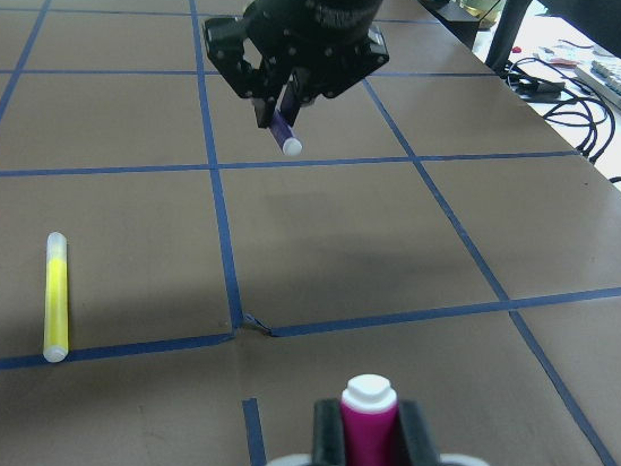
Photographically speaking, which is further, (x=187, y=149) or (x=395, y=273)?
(x=187, y=149)

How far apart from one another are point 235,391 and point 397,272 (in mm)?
189

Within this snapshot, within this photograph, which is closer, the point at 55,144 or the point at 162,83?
the point at 55,144

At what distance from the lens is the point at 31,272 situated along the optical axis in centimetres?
44.7

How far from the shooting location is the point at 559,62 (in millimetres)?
1103

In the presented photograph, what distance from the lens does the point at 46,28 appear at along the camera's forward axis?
83.4 centimetres

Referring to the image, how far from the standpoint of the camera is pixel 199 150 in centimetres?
60.9

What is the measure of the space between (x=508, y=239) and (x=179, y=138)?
390 millimetres

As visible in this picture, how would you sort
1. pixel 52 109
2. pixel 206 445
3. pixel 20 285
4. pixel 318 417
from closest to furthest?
pixel 318 417, pixel 206 445, pixel 20 285, pixel 52 109

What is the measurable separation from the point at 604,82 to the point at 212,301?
3.187ft

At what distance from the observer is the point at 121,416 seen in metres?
0.354

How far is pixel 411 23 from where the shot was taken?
3.346 feet

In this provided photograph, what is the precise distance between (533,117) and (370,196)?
1.131ft

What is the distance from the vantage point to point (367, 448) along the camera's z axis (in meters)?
0.137

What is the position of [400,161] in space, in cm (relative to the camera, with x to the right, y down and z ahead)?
(11.0, -8.7, 63.3)

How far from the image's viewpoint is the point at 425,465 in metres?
0.118

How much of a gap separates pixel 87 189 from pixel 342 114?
338 millimetres

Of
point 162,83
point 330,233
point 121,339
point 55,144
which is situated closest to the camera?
point 121,339

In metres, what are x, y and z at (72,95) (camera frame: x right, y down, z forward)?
(-0.302, -0.175, 0.681)

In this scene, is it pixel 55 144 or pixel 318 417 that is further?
pixel 55 144

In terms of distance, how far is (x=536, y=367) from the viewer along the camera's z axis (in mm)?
412

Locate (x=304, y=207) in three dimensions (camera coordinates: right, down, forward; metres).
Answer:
(-0.006, -0.026, 0.545)

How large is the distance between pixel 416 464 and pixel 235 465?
0.245 metres
